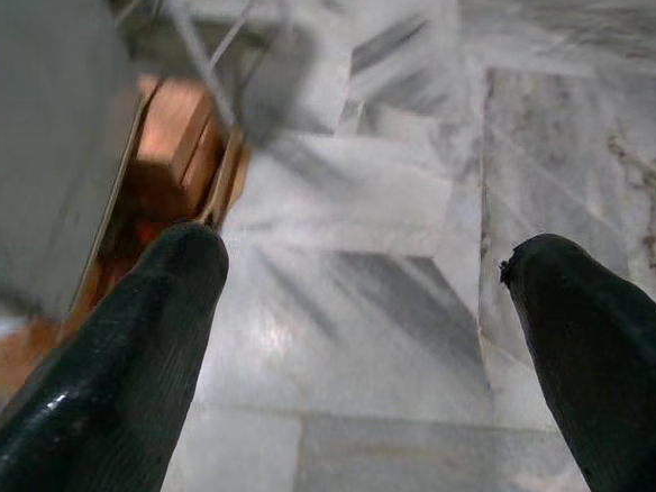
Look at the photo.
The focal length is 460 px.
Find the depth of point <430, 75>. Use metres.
1.193 m
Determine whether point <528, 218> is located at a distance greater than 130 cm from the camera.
nope
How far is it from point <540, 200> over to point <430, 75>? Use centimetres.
44.8 cm
